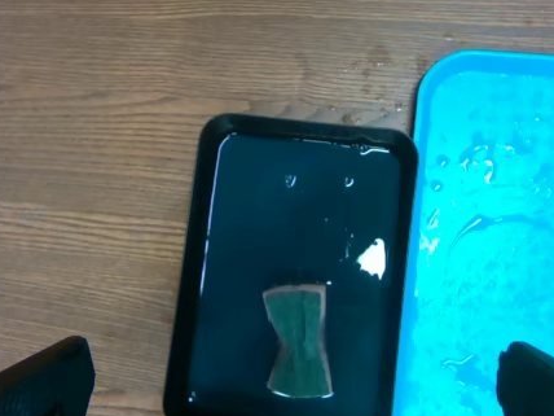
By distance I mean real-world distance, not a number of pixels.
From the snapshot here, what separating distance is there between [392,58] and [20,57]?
1.240 ft

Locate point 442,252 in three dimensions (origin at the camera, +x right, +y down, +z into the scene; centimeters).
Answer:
(14.6, 3.9, 36.5)

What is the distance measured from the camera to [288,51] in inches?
15.99

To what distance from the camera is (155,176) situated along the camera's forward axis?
0.411 m

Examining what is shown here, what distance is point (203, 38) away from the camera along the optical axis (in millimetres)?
419

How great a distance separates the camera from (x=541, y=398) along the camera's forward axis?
0.253 feet

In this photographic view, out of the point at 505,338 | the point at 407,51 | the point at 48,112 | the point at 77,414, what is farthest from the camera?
the point at 48,112

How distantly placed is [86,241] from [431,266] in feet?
1.068

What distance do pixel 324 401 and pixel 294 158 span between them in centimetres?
21.7

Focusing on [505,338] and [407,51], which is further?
[407,51]

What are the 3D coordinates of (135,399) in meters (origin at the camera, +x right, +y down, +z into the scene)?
(-0.131, 0.178, 0.393)

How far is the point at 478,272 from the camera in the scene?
35.9cm

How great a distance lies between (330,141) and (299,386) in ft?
0.707

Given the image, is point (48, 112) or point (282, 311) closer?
point (282, 311)

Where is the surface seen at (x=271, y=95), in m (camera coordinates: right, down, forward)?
(-0.005, -0.108, 0.404)

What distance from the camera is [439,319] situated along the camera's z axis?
36.0 centimetres

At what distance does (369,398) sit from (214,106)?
303 millimetres

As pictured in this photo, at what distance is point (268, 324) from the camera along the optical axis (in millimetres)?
379

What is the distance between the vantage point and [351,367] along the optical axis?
1.200ft

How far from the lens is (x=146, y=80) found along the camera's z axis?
423 mm

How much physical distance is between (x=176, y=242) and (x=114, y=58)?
0.197 meters

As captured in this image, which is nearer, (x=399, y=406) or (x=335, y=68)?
(x=399, y=406)

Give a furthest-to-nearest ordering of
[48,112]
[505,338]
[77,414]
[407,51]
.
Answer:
1. [48,112]
2. [407,51]
3. [505,338]
4. [77,414]
